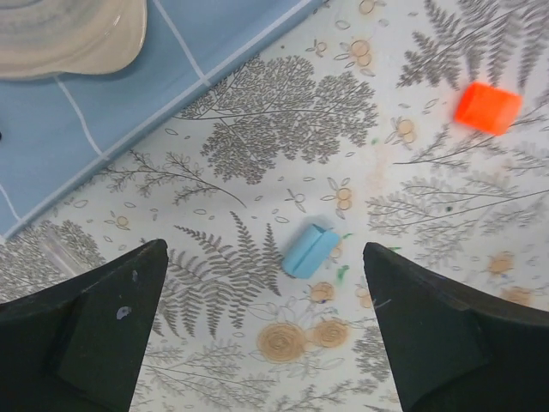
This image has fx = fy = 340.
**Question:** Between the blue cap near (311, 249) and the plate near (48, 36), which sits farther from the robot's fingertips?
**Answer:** The plate

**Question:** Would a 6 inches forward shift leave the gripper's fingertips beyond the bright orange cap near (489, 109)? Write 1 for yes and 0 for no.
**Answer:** 1

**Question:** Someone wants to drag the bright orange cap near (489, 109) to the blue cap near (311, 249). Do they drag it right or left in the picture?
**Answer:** Left

